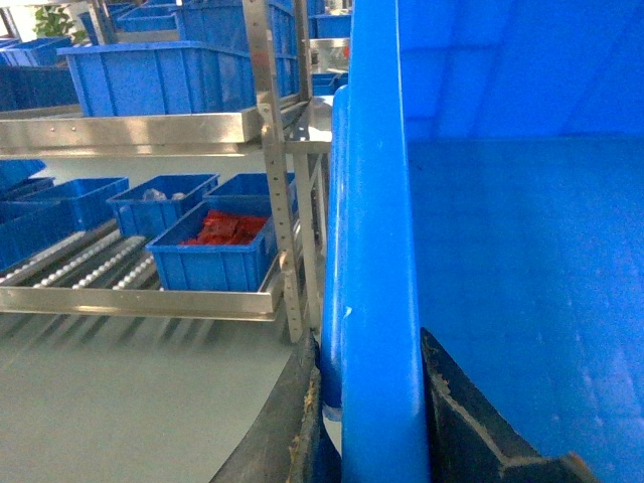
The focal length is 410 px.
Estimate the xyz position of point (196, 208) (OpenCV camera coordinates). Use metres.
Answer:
(-0.521, -0.164, 1.582)

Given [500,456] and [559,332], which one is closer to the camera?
[500,456]

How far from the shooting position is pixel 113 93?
97.3 centimetres

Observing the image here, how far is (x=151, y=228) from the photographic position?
1761 millimetres

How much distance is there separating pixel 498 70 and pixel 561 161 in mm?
90

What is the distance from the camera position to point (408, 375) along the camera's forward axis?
0.248 feet

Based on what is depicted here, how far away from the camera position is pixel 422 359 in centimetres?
7.9

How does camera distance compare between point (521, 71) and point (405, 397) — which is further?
point (521, 71)

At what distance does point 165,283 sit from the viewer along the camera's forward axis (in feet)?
4.219

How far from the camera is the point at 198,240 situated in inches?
57.57

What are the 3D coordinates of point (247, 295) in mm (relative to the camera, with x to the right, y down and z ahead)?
(-254, 136, 1236)

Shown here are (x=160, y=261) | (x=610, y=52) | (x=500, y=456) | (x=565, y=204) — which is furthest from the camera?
(x=160, y=261)

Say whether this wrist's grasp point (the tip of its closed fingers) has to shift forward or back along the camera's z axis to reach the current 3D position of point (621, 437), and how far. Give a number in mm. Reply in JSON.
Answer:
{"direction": "forward", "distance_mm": 105}

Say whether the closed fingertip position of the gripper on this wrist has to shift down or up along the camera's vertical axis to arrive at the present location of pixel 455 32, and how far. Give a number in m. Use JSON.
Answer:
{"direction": "up", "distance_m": 0.138}

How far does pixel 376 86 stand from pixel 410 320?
6.7 centimetres

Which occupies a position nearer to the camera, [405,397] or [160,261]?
[405,397]

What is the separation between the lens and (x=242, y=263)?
1.226m

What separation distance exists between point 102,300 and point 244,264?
49.5 cm

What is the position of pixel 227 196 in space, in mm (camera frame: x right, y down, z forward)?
(-415, -219, 1645)

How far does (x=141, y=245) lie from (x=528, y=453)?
1.857m

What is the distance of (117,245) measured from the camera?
1750 mm

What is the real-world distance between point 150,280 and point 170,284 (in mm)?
152

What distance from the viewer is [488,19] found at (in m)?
0.201

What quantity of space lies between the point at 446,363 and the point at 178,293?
1.279m

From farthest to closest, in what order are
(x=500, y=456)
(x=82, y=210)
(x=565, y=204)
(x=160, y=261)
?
1. (x=82, y=210)
2. (x=160, y=261)
3. (x=565, y=204)
4. (x=500, y=456)

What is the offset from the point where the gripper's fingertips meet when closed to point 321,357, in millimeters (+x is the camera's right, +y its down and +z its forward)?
(-11, 1, -12)

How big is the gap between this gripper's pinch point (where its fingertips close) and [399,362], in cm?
2.4
